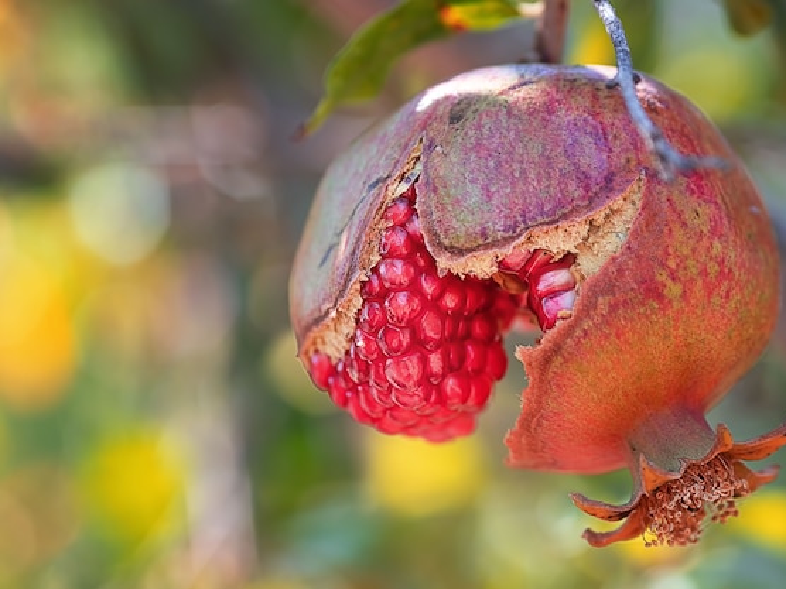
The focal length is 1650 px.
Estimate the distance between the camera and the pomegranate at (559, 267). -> The depth is 28.2 centimeters.
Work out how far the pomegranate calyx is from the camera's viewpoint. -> It's about 28.2 centimeters away.
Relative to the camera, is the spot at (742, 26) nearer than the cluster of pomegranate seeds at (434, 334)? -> No.
